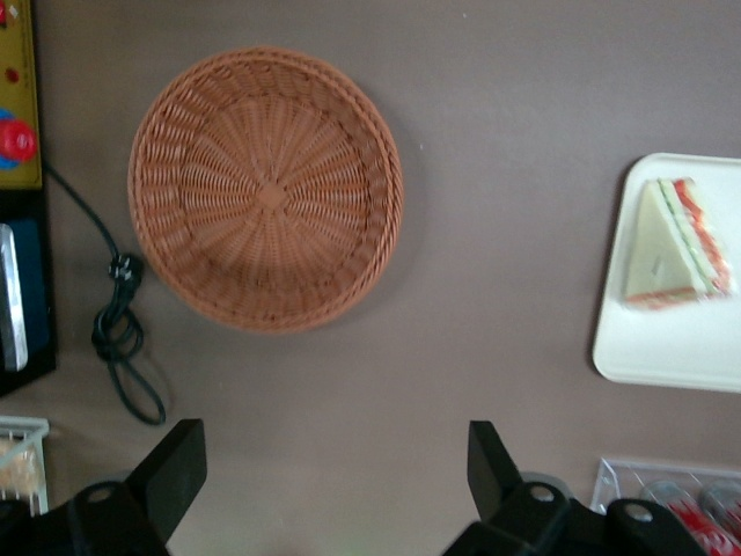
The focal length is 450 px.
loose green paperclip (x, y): No loose green paperclip in view
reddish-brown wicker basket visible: Yes
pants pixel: No pants in view
